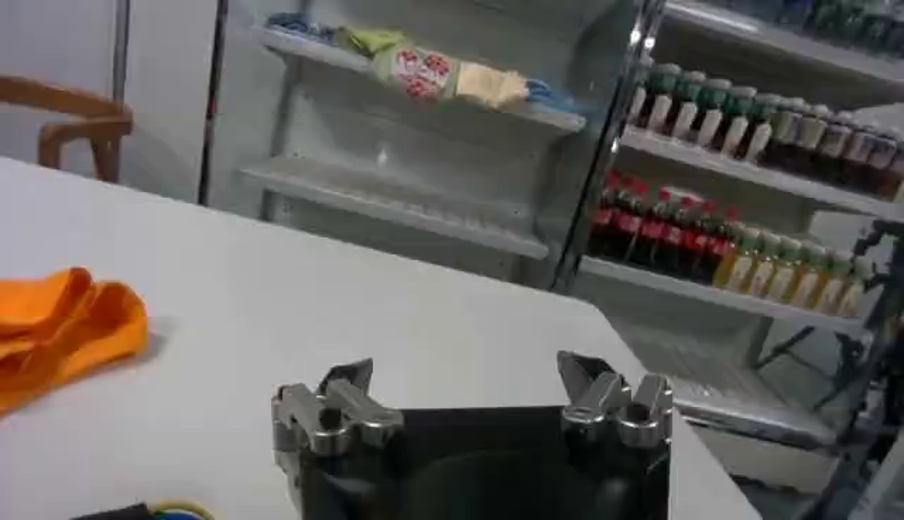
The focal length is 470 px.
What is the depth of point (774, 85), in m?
1.415
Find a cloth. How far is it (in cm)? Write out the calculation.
Pixel: (490, 86)
Endpoints: (458, 80), (527, 95)
Span in pixels = √((527 - 458)² + (95 - 80)²) = 71 px
True span ≈ 18.1 cm
Distance = focal length × true span / span in pixels = 470 × 18.1 / 71 = 119.8 cm
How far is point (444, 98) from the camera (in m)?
1.209
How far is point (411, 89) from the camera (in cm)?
120.6
